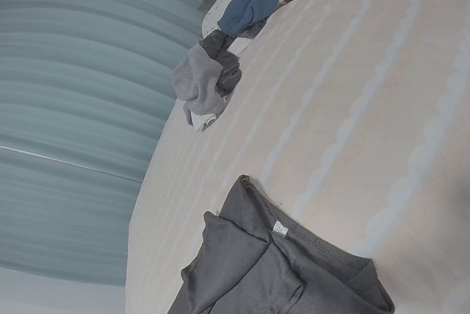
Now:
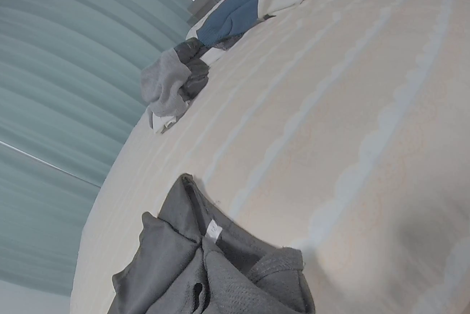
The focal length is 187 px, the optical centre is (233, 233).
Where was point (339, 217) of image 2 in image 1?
[392, 224]
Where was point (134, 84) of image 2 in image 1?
[157, 79]
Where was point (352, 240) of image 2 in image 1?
[402, 243]
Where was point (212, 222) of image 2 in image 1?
[277, 222]
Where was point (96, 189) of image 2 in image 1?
[134, 184]
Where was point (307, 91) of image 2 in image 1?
[354, 94]
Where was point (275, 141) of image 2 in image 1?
[330, 147]
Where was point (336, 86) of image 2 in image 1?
[382, 90]
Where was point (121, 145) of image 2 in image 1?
[154, 140]
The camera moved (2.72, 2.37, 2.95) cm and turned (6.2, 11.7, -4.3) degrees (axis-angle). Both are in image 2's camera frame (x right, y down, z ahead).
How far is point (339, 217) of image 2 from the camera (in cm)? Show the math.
In image 1: (392, 224)
Lens distortion: too large to triangulate
Depth ≈ 10.3 cm
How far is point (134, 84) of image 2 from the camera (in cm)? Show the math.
In image 1: (157, 79)
Lens distortion: too large to triangulate
Depth ≈ 110.2 cm
